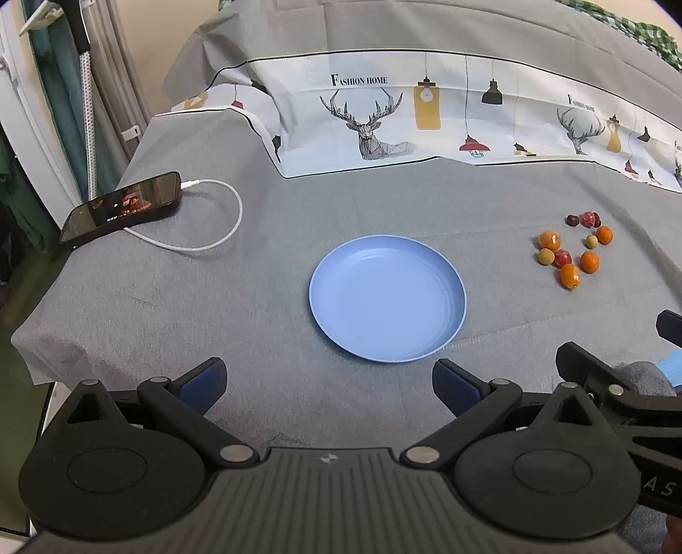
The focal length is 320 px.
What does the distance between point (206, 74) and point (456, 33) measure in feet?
1.903

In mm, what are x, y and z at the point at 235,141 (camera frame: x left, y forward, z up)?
(150, 443, 222)

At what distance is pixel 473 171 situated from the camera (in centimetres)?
57.2

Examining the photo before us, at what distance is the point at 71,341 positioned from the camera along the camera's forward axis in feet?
0.667

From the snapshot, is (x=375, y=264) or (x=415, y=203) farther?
(x=415, y=203)

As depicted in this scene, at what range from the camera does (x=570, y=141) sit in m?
0.611

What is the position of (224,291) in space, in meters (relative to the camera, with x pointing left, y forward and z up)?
(0.111, 0.315, -0.008)

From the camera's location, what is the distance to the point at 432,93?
59.6cm

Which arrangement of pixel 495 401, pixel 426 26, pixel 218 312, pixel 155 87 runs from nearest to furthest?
1. pixel 495 401
2. pixel 218 312
3. pixel 426 26
4. pixel 155 87

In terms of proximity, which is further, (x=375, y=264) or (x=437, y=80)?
(x=437, y=80)

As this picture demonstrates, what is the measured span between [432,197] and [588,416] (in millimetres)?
516

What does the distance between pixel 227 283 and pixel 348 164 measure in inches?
15.84

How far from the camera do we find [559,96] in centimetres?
53.5

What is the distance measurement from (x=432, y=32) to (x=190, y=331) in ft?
2.373

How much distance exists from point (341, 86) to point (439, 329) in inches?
21.60

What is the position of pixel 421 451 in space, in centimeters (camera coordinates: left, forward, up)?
(-2.0, 6.0, -3.7)

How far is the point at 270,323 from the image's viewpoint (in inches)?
13.49

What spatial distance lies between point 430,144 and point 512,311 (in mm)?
434

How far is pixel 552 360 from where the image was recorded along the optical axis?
0.322 metres

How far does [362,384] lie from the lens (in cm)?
33.0

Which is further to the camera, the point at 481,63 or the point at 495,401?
the point at 481,63

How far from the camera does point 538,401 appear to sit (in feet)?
0.262

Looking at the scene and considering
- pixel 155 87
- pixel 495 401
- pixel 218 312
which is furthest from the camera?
pixel 155 87
